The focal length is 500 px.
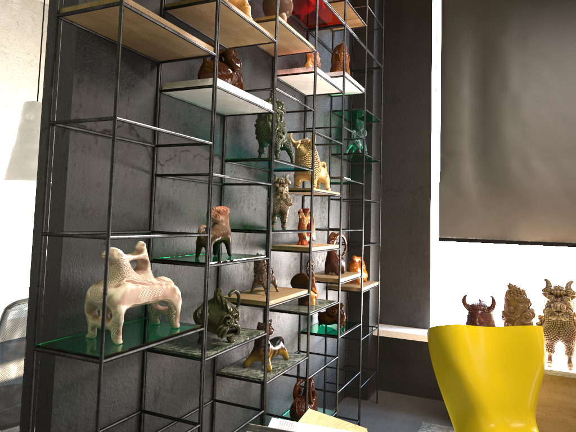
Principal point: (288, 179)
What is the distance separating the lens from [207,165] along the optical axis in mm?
2295

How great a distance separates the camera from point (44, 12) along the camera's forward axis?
1582mm

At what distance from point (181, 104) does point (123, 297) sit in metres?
0.91

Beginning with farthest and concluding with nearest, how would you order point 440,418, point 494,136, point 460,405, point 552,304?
point 494,136
point 440,418
point 552,304
point 460,405

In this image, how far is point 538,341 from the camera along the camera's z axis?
277 centimetres

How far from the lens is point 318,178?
307 centimetres

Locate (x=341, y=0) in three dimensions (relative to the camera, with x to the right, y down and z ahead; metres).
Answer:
(0.36, -1.19, 3.31)

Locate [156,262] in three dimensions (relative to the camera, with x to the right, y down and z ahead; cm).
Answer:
(-51, 32, 192)

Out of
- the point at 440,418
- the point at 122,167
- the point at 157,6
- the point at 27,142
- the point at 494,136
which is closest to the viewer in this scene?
the point at 27,142

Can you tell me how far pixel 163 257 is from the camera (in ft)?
6.49

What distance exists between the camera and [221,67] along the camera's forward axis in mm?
2044

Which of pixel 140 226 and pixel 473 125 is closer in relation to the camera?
pixel 140 226

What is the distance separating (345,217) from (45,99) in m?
2.88

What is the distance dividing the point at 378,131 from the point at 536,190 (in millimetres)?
1347

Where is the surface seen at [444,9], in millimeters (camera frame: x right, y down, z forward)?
(1364, -1485, 4331)

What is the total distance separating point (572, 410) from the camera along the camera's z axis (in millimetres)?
3169

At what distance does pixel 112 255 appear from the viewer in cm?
154

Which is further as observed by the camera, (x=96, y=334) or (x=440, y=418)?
(x=440, y=418)

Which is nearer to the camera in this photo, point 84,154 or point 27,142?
point 27,142

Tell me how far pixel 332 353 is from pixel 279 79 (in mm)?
2148

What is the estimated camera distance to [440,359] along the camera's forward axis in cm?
278

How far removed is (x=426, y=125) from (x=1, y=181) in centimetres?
354

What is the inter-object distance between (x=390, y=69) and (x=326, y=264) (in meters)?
2.04
